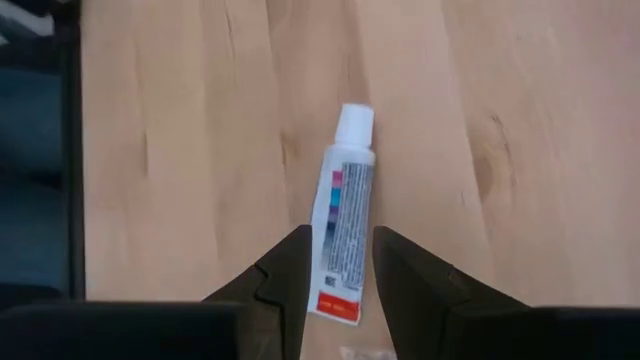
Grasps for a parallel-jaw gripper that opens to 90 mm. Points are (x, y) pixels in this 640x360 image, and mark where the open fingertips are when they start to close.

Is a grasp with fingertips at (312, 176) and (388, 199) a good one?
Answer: Yes

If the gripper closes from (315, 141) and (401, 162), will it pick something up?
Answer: Yes

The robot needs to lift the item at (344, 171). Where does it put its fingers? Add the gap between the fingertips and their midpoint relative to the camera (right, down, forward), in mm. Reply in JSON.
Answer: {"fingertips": [[297, 208], [392, 219]], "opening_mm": 47, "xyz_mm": [12, 15, 156]}

